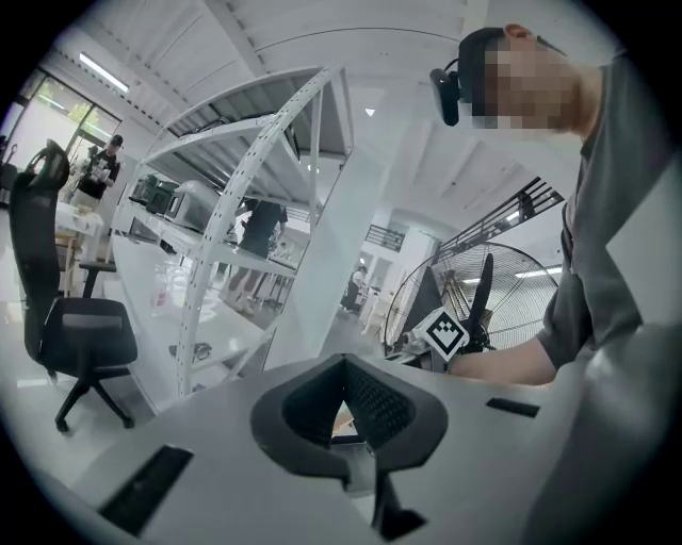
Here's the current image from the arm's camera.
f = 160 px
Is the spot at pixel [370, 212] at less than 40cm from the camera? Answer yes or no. No.
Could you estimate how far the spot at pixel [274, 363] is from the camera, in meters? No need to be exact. Measured from the camera, the spot at pixel [274, 363] is 0.73m away.
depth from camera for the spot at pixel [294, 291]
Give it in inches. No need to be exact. The spot at pixel [294, 291] sits 30in from the camera.
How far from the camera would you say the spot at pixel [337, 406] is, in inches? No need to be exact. The camera is separated from the spot at pixel [337, 406] by 4in.
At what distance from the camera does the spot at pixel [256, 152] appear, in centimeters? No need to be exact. The camera sees the spot at pixel [256, 152] at a depth of 33cm.
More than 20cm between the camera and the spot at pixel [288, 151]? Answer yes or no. Yes.
